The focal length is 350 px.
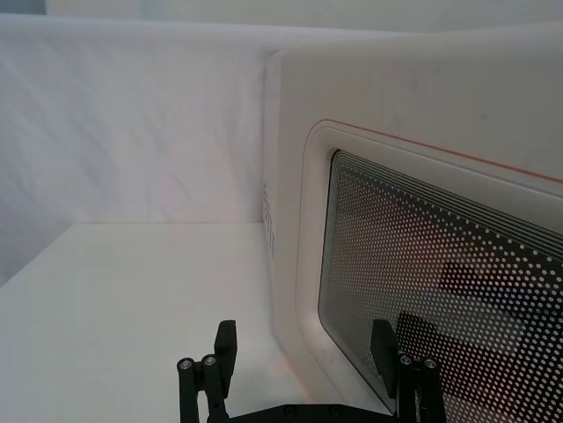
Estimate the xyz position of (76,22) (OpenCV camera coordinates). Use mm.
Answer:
(-272, -246, 450)

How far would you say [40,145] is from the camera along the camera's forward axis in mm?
510

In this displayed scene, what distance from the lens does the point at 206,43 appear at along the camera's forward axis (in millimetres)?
474

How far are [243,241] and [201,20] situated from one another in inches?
13.87

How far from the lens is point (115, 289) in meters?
0.41

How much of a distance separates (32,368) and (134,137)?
33.1 centimetres

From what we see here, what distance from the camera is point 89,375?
0.966 ft

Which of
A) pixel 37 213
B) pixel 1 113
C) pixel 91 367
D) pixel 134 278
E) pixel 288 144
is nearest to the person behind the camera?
pixel 288 144

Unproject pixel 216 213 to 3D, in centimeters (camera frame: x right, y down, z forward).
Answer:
(-11.3, 0.3, 58.4)

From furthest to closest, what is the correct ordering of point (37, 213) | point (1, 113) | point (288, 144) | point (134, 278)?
point (37, 213)
point (1, 113)
point (134, 278)
point (288, 144)

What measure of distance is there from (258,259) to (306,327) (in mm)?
206

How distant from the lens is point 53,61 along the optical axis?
46.5cm

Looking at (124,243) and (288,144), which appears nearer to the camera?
(288,144)

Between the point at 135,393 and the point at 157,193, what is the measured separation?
1.120ft

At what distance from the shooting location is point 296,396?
28.2 cm

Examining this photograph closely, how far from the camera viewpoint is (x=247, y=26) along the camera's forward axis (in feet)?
1.56

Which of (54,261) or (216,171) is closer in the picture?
(54,261)

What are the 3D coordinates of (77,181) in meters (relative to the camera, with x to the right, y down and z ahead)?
(-0.321, -0.047, 0.538)

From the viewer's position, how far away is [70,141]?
0.51 metres

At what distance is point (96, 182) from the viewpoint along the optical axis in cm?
54.3

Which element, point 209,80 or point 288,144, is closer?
point 288,144

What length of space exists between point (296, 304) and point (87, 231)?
0.41 meters

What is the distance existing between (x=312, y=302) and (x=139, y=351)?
172 mm
